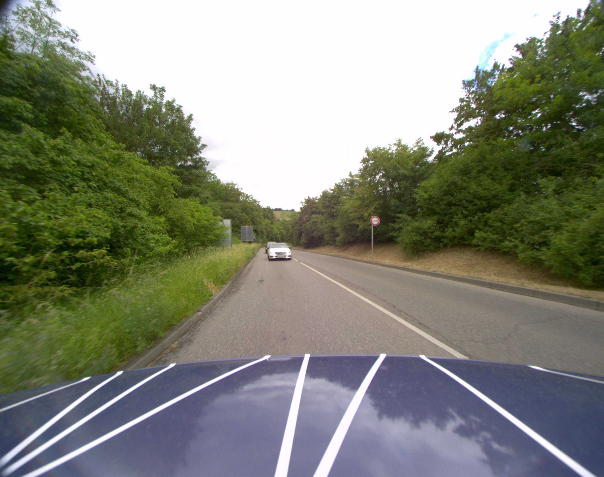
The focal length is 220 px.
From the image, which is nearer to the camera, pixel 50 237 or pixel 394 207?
pixel 50 237

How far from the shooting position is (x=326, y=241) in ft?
108

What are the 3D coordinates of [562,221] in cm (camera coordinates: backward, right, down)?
(-634, 761, -49)

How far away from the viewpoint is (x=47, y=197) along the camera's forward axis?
14.0 feet

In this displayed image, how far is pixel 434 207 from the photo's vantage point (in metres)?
11.0

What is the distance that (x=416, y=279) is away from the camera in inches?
337

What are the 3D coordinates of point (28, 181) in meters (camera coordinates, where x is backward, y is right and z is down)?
(-4.30, -5.03, -1.04)

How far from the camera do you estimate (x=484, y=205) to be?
8567 mm

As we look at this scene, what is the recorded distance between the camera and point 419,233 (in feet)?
38.7

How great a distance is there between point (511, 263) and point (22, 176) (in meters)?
12.7

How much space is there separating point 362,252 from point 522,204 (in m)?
11.8

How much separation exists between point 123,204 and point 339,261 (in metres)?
13.4

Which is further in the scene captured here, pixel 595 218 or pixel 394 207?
pixel 394 207

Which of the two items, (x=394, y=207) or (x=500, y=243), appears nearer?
(x=500, y=243)

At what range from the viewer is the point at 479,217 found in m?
8.75

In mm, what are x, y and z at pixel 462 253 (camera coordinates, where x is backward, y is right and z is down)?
(-9997, 7321, 707)

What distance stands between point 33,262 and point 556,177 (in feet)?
48.6

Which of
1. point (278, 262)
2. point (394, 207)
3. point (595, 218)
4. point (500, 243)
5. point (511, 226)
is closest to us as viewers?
point (595, 218)

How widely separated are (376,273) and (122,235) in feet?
31.0

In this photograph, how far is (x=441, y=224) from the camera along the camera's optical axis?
12.3 metres

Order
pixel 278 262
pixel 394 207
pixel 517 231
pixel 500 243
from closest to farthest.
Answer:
1. pixel 517 231
2. pixel 500 243
3. pixel 394 207
4. pixel 278 262

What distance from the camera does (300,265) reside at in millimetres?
14799

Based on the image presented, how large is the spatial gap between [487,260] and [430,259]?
2777mm
